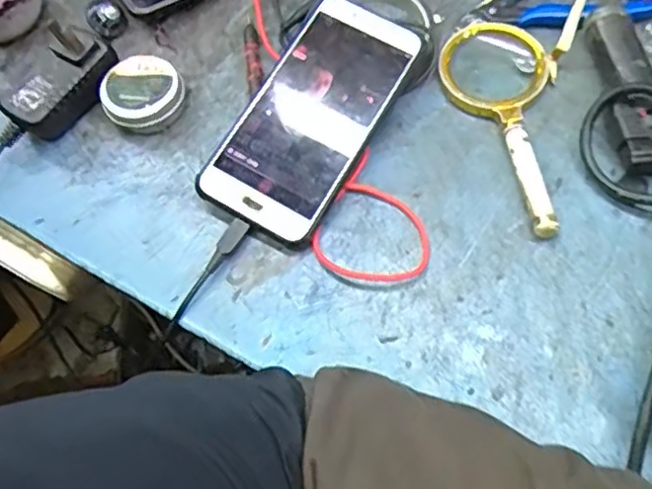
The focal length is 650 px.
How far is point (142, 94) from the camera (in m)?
0.406
